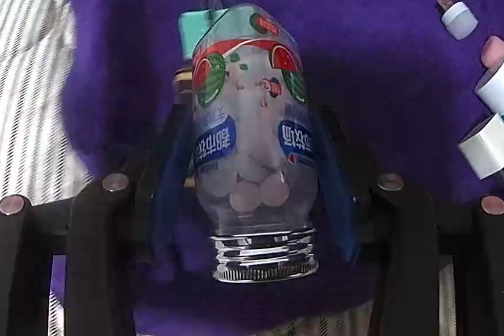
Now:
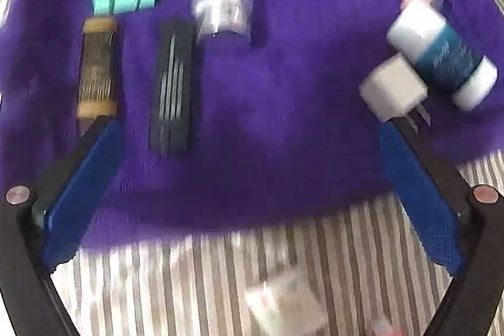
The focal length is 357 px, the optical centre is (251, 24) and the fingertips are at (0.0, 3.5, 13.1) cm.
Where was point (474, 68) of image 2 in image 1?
out of view
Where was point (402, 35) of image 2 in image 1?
[493, 91]
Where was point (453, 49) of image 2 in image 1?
out of view
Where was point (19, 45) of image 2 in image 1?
[106, 92]
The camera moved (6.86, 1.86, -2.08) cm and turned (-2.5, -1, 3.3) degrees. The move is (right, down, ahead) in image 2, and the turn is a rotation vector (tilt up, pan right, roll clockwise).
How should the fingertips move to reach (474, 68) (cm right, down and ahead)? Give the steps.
In image 1: out of view, so can't triangulate
Depth by eye ≈ 18.6 cm
Right of the camera ≈ 13.6 cm
Down from the camera ≈ 2.7 cm
From the fingertips = (right, down, depth) − fingertips = (13.6, 2.7, 18.6) − (0.0, 3.5, 13.1) = (13.6, -0.8, 5.5) cm
Is that point where the fingertips would close? no
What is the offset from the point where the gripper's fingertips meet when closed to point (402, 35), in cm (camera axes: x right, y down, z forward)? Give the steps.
In image 1: (493, 91)
Lens distortion: too large to triangulate
Depth by eye ≈ 20.8 cm
Right of the camera ≈ 9.4 cm
Down from the camera ≈ 0.7 cm
From the fingertips = (right, down, depth) − fingertips = (9.4, 0.7, 20.8) − (0.0, 3.5, 13.1) = (9.4, -2.8, 7.7) cm
Is that point where the fingertips would close? no
